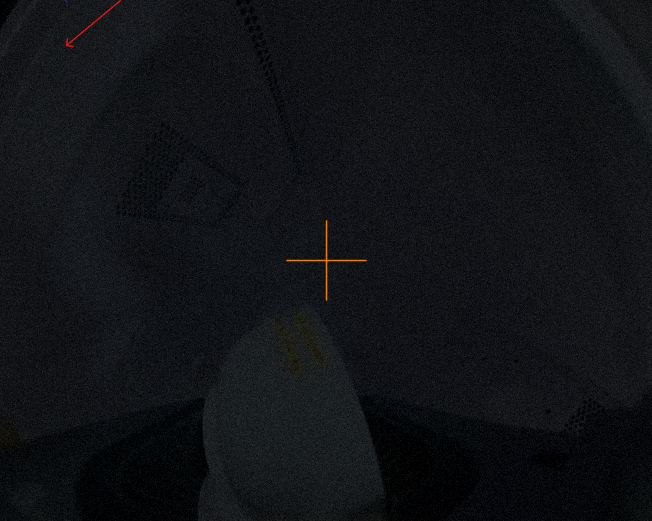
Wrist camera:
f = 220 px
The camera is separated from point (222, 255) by 0.221 metres.
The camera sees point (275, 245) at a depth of 0.278 metres.
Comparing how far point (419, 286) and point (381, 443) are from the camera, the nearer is point (381, 443).
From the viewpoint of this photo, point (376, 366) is 0.274 metres away.
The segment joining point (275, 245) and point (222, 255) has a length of 0.074 metres.
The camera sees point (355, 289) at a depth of 0.282 metres.
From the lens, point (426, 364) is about 0.257 metres away.
